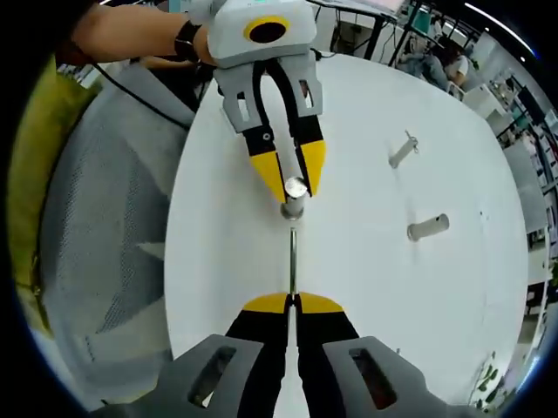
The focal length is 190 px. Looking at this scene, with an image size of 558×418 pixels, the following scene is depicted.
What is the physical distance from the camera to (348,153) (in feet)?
0.816

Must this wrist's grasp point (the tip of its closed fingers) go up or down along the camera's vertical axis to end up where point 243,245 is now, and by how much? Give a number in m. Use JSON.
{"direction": "up", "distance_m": 0.025}

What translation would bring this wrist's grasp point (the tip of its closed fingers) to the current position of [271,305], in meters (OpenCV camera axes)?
(-0.012, -0.014, -0.038)

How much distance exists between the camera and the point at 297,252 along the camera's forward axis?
8.00 inches

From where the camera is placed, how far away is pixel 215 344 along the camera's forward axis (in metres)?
0.050

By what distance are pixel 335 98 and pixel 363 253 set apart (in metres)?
0.274

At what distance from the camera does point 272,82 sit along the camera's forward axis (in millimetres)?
297

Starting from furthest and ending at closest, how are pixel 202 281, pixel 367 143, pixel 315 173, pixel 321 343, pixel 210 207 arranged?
1. pixel 367 143
2. pixel 210 207
3. pixel 202 281
4. pixel 315 173
5. pixel 321 343

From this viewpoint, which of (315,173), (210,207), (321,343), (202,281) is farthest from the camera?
(210,207)

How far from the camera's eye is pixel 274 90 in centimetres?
28.8

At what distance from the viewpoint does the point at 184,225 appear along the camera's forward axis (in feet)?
0.674

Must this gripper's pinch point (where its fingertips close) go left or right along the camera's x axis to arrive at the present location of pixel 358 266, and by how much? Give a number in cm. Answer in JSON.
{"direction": "right", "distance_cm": 8.0}

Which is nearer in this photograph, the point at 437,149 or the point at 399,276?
the point at 399,276

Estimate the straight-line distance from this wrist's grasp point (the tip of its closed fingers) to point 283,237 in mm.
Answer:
89

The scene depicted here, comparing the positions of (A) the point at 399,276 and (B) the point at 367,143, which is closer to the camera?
(A) the point at 399,276

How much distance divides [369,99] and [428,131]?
152 millimetres

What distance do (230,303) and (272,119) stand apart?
0.860ft

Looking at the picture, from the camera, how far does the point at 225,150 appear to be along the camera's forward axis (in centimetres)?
24.1

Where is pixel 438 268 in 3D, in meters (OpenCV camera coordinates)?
(0.229, 0.084, 0.201)

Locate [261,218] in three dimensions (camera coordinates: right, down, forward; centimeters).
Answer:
(-3.0, 0.6, 21.3)

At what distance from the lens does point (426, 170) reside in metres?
0.253

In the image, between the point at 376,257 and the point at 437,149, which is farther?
the point at 437,149

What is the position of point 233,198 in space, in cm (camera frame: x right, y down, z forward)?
(-6.6, -1.8, 21.9)

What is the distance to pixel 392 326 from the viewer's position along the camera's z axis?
0.177m

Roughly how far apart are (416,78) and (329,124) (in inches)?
19.25

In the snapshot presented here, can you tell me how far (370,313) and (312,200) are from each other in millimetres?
159

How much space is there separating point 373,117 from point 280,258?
28.8 centimetres
